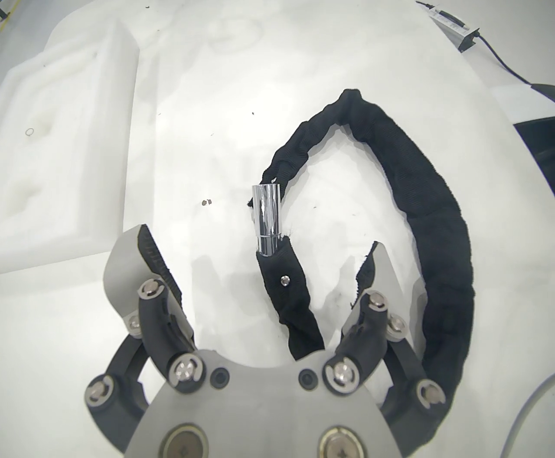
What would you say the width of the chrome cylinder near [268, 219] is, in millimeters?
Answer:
18 mm
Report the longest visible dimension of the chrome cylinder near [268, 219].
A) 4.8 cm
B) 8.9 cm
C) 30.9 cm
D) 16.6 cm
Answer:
A
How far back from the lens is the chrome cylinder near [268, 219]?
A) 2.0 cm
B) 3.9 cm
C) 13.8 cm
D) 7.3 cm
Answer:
C
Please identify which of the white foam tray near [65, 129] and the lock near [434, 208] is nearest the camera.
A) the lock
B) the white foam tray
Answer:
A
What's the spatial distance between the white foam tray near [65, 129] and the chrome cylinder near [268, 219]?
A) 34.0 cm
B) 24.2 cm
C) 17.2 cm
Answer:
B
